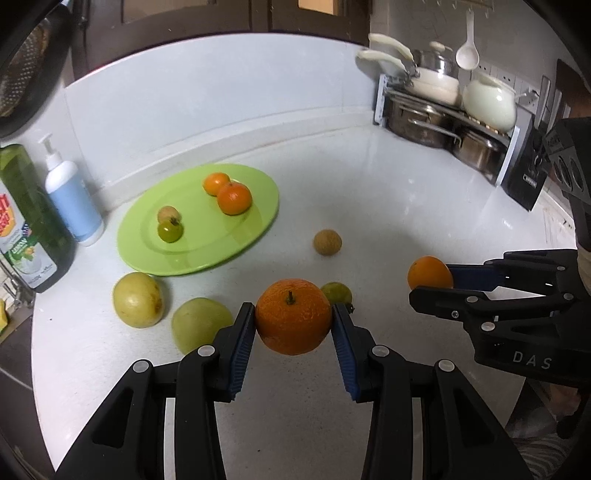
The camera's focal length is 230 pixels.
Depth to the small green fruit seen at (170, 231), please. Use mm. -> approx. 224 mm
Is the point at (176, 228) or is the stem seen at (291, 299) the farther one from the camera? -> the point at (176, 228)
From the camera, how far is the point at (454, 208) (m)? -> approx. 0.296 m
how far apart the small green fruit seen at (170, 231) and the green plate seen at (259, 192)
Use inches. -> approx. 4.8 in
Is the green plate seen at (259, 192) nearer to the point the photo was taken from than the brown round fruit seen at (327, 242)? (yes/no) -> no
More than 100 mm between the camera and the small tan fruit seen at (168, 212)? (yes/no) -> yes
